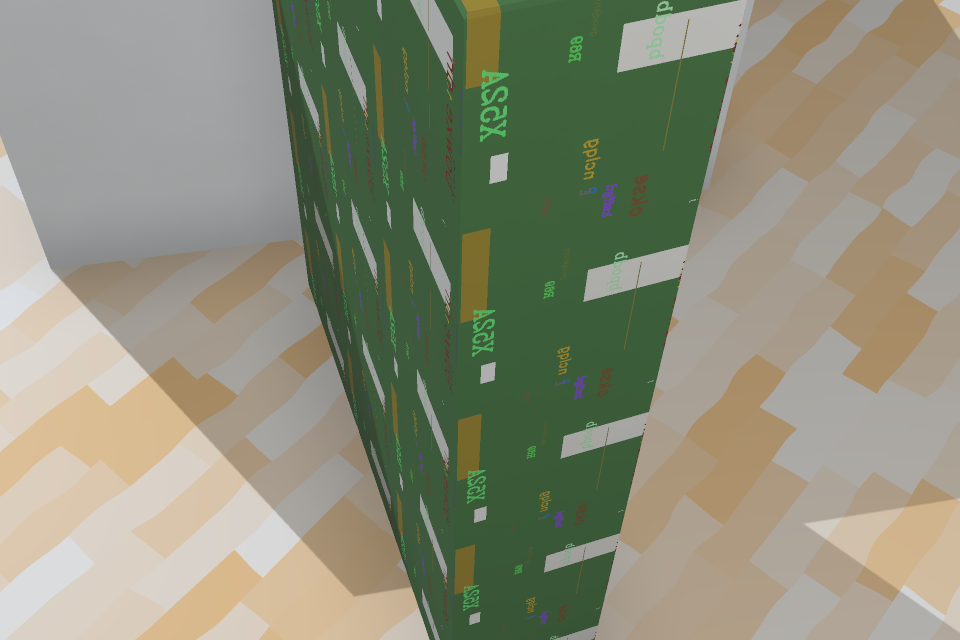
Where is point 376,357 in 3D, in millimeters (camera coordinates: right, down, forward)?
(-33, 12, 388)

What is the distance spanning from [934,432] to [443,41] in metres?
0.355

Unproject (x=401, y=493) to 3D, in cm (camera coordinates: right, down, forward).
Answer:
(-2.6, 5.8, 41.1)

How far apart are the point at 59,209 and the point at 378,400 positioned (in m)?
0.189

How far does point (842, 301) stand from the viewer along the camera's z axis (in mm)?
538

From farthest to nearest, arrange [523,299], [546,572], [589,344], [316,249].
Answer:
[316,249] > [546,572] > [589,344] > [523,299]

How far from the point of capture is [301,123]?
1.388 feet

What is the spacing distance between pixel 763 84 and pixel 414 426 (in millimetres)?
355

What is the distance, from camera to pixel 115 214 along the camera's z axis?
0.519 m

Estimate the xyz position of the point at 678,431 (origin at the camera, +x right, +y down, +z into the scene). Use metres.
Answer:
(0.080, 0.045, 0.494)

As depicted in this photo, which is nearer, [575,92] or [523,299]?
[575,92]

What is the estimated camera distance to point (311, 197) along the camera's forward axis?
44.8 cm

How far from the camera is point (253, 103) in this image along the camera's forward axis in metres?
0.487

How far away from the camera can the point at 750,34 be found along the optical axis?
650 mm

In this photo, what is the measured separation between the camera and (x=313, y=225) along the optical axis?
0.463 m

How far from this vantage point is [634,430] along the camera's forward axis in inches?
12.53

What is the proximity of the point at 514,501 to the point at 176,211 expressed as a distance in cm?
26.0

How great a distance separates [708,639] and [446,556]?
0.443ft

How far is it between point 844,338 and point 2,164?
391 millimetres

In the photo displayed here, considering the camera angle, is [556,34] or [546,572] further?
[546,572]

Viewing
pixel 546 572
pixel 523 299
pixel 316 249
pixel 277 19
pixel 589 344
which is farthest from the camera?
pixel 316 249

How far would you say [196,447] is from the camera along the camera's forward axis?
0.483 m
